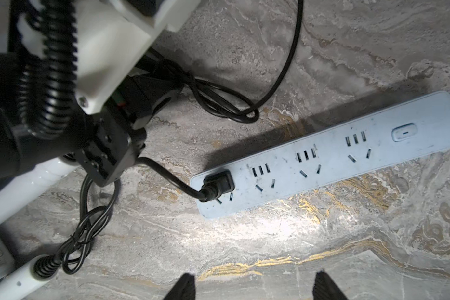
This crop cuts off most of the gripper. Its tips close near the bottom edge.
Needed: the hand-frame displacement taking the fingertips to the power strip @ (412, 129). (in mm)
123 mm right, 31 mm up and 105 mm forward to reach the power strip.
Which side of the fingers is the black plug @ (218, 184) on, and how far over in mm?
Around 34 mm left.
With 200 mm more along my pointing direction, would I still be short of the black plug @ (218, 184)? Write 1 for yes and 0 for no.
0
